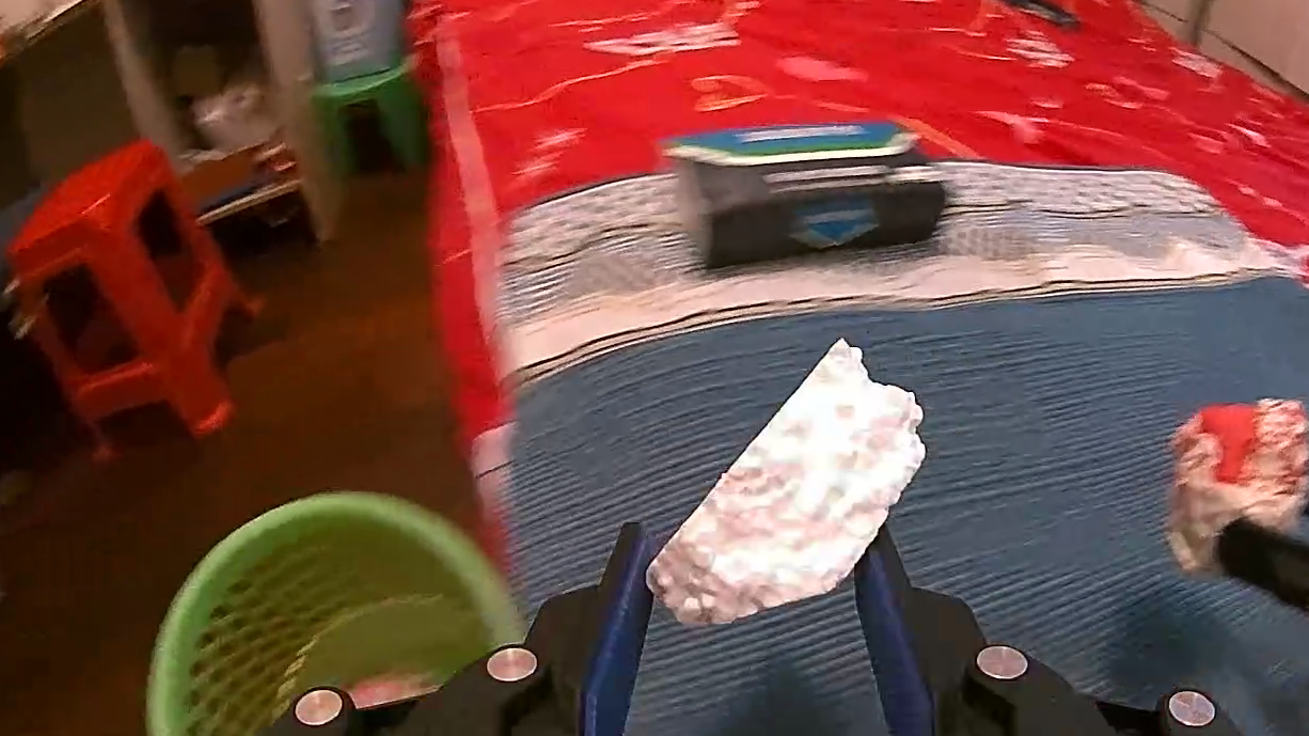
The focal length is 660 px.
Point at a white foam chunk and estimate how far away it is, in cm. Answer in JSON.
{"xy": [801, 505], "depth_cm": 11.1}
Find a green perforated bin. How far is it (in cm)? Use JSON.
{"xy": [344, 592], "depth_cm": 41.7}
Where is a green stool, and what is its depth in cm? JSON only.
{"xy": [391, 91], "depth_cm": 131.0}
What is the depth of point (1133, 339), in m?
0.364
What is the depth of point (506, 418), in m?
0.353
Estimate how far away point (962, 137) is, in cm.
55.4
